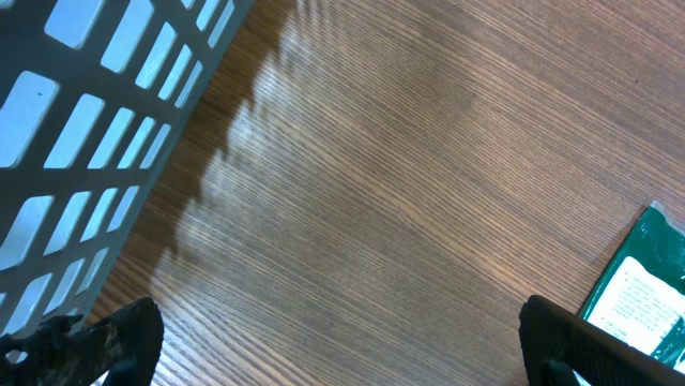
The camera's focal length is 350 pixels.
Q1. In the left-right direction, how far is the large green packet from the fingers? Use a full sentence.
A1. In the left-right direction, the large green packet is displaced from the claw by 20.7 cm to the right.

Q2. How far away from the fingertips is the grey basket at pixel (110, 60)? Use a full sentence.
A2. The Euclidean distance from the gripper fingertips to the grey basket is 12.7 cm.

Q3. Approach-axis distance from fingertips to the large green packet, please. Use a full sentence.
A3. The gripper's remaining advance to be level with the large green packet is 11.3 cm.

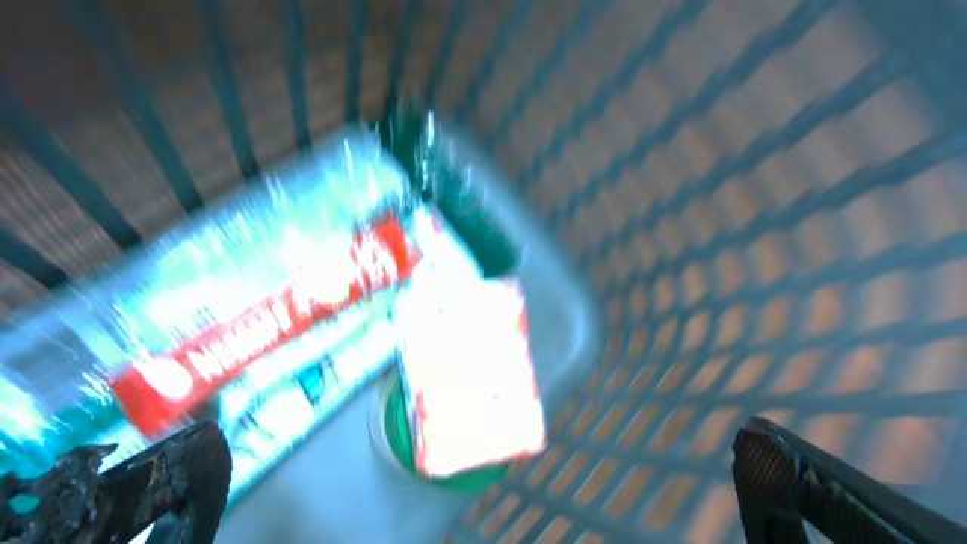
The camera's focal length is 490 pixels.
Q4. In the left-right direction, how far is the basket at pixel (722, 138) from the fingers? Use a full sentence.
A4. In the left-right direction, the basket is displaced from the claw by 11.3 cm to the right.

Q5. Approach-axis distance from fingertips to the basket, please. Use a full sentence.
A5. The gripper's remaining advance to be level with the basket is 16.5 cm.

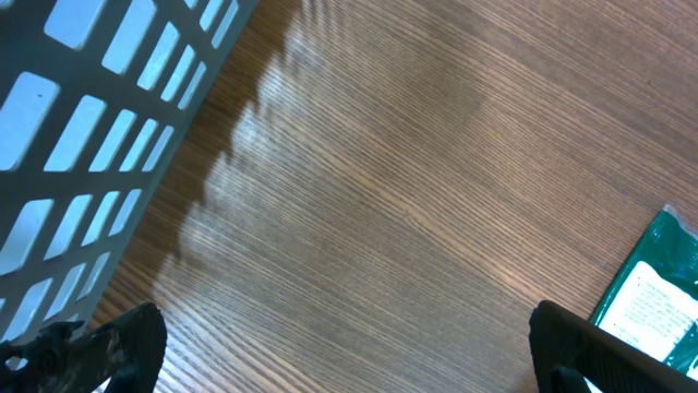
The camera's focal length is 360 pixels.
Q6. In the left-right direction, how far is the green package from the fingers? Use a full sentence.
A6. In the left-right direction, the green package is displaced from the claw by 20.0 cm to the right.

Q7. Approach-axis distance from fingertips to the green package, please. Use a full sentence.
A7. The gripper's remaining advance to be level with the green package is 10.7 cm.

